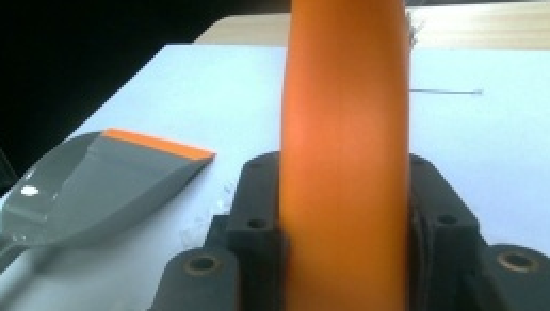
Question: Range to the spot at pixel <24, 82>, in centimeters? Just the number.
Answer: 101

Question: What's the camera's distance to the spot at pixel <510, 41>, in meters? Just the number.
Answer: 0.38

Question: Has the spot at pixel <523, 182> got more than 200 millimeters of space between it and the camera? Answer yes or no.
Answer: yes

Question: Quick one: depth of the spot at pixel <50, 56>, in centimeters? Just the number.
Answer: 104

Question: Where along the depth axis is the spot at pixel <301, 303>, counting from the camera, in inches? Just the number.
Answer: 3

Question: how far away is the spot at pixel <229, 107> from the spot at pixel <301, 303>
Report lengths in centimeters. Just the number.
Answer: 38

